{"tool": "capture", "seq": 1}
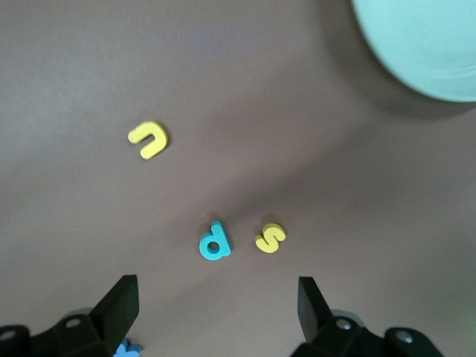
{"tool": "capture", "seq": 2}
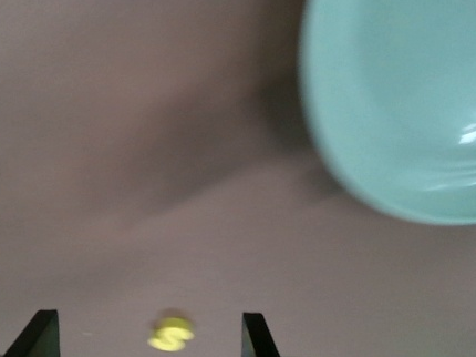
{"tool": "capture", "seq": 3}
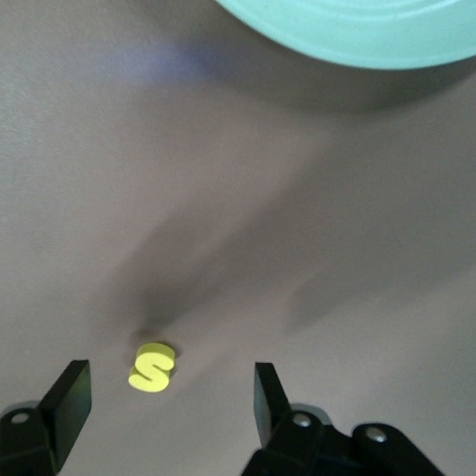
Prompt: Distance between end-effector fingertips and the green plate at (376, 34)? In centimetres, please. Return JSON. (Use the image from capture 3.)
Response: {"result_cm": 15.6}

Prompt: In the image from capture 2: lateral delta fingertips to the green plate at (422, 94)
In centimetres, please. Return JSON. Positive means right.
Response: {"right_cm": 12.2}

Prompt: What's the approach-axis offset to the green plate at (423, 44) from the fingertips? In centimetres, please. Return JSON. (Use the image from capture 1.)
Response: {"result_cm": 6.3}

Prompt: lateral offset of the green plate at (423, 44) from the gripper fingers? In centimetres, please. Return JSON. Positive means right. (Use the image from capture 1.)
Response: {"right_cm": 14.7}

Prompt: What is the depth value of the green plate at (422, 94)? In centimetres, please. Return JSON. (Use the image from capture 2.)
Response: {"result_cm": 19.4}

